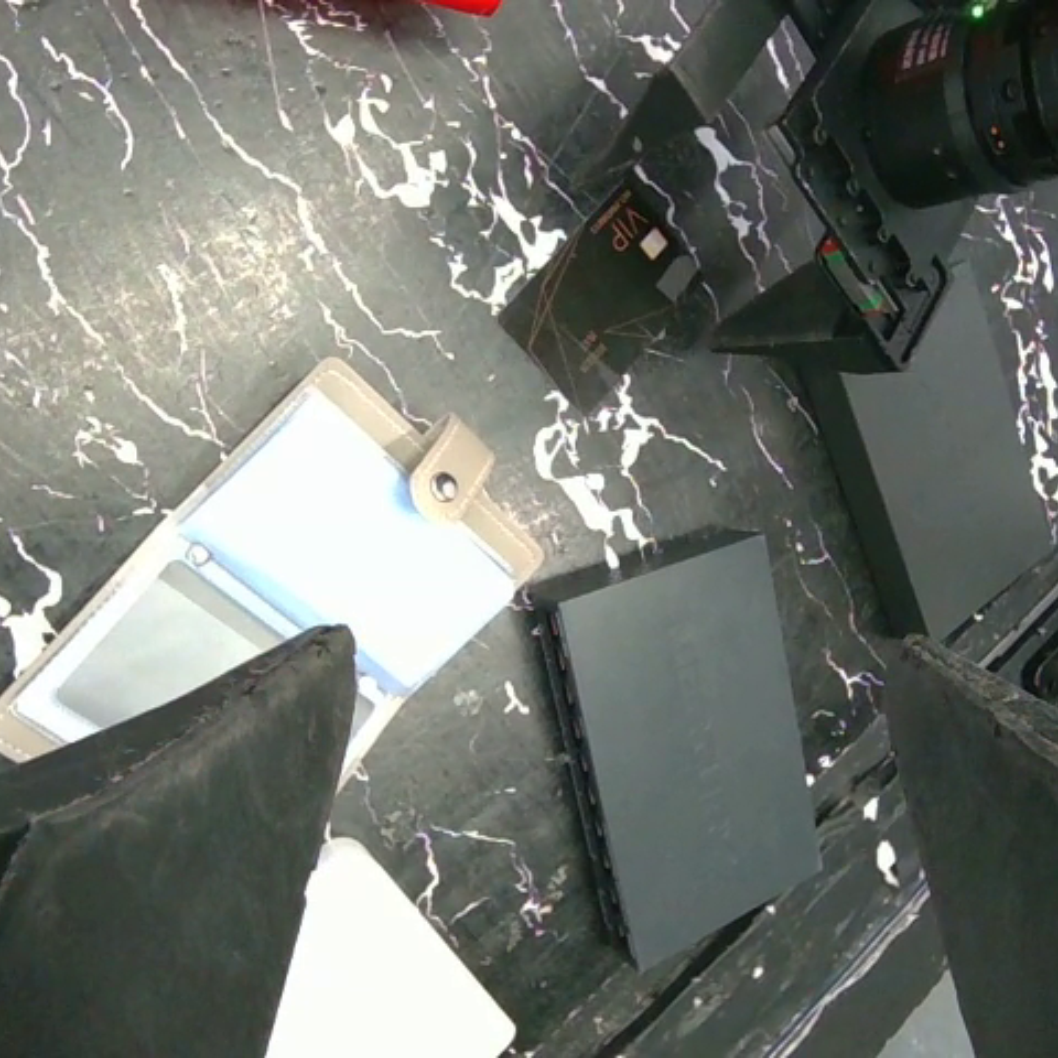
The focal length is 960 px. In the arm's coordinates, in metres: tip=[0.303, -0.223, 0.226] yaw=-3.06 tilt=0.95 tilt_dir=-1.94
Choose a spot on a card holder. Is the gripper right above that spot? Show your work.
Card holder: at (340, 530)
Where the gripper would land: (318, 564)
Error right in the image ≈ 0.006 m
Error up in the image ≈ 0.012 m
Image right, in the arm's axes = (cos(yaw), sin(yaw)) = (cos(-3.06), sin(-3.06)) = (-0.997, -0.082)
Image up, in the arm's axes = (-sin(yaw), cos(yaw)) = (0.082, -0.997)
Move = error right * image right + error up * image up = 0.006 * (-0.997, -0.082) + 0.012 * (0.082, -0.997) = (-0.005, -0.012) m
Goal = tip + move = (0.303, -0.223) + (-0.005, -0.012) = (0.298, -0.235) m
Distance to move = sqrt((-0.005)^2 + (-0.012)^2) = 0.013 m
Lined up (within 0.02 m)? 0.013 < 0.02, so yes
